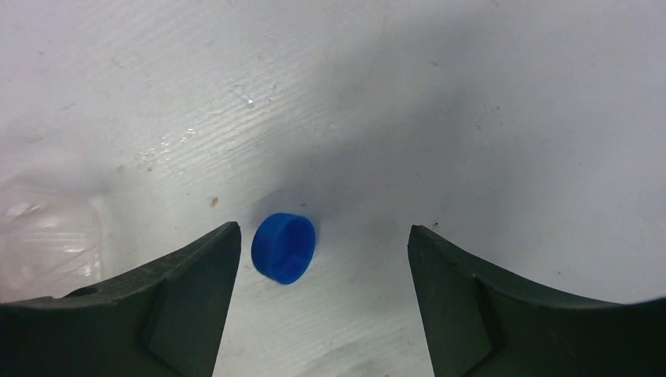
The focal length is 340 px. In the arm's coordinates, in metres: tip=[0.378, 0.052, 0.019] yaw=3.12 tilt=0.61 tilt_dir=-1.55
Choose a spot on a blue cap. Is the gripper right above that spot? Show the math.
Blue cap: at (285, 237)
Where the gripper would land: (324, 219)
Offset right in the picture ≈ -0.017 m
Offset up in the picture ≈ -0.005 m
Picture right, in the arm's axes = (cos(yaw), sin(yaw)) = (cos(3.12), sin(3.12)) = (-1.000, 0.022)
Picture up, in the arm's axes = (-sin(yaw), cos(yaw)) = (-0.022, -1.000)
Move = offset right × picture right + offset up × picture up = -0.017 × (-1.000, 0.022) + (-0.005) × (-0.022, -1.000) = (0.017, 0.005) m
Goal = tip + move = (0.378, 0.052) + (0.017, 0.005) = (0.395, 0.057) m
Length of the move = √(0.017² + 0.005²) = 0.018 m
Lined up (within 0.02 m)? 0.018 < 0.02, so yes
